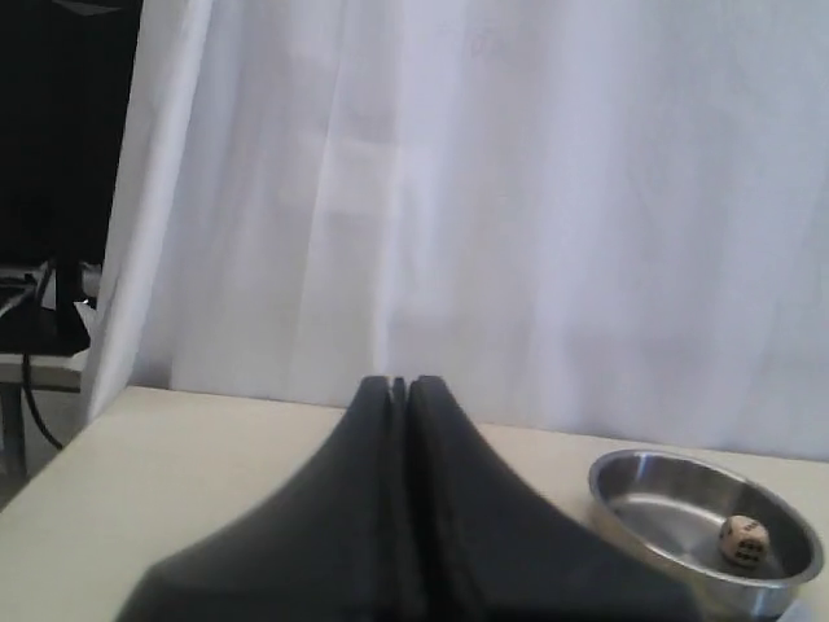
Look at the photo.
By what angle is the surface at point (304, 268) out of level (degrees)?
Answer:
about 87°
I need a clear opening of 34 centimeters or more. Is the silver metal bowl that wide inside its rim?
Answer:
no
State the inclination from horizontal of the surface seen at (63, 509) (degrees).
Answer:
about 0°
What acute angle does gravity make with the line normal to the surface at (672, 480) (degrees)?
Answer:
about 68°
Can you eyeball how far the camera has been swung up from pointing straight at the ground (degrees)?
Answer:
about 73°
